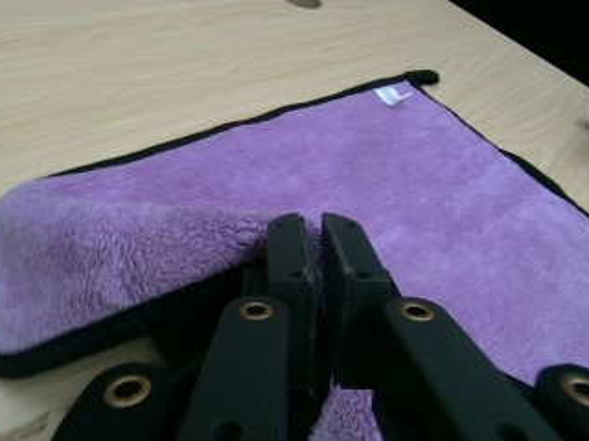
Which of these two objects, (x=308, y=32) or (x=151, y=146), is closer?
(x=151, y=146)

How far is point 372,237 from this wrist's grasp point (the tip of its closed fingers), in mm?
123

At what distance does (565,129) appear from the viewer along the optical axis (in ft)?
1.29

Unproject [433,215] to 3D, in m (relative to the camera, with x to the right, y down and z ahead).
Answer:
(0.088, -0.003, 0.258)

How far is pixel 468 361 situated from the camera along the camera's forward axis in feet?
0.20

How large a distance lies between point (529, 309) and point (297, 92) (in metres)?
0.21

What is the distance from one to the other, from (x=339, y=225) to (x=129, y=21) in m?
0.29

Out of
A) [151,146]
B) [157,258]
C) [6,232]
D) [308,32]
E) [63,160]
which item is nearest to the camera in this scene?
[157,258]

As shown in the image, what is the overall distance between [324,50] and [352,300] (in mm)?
330

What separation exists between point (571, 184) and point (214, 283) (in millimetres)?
326

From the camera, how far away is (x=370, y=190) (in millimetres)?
256

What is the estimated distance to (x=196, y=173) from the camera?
22.3cm

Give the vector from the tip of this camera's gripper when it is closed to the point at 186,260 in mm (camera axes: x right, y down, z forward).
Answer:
(-40, 5, 16)

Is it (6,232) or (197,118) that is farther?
(197,118)

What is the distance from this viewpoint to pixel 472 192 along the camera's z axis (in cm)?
28.4

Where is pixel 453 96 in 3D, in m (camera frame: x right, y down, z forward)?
(0.146, -0.115, 0.374)

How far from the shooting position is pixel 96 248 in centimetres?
13.7

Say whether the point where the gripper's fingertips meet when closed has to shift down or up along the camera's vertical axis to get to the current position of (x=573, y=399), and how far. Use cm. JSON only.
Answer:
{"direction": "down", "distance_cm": 1.7}

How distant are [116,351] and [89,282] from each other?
0.03m

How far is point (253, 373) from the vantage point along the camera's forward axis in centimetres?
5.6

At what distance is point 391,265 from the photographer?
0.726 ft

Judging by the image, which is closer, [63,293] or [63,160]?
[63,293]

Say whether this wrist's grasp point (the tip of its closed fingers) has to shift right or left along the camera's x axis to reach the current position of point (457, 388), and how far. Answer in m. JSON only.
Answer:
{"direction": "right", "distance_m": 0.018}

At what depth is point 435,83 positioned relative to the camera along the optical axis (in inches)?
14.83

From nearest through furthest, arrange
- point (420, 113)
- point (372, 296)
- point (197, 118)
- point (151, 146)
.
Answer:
point (372, 296) < point (151, 146) < point (197, 118) < point (420, 113)

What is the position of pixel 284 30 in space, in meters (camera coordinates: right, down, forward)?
(-0.010, -0.175, 0.366)

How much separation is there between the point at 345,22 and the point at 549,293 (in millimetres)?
317
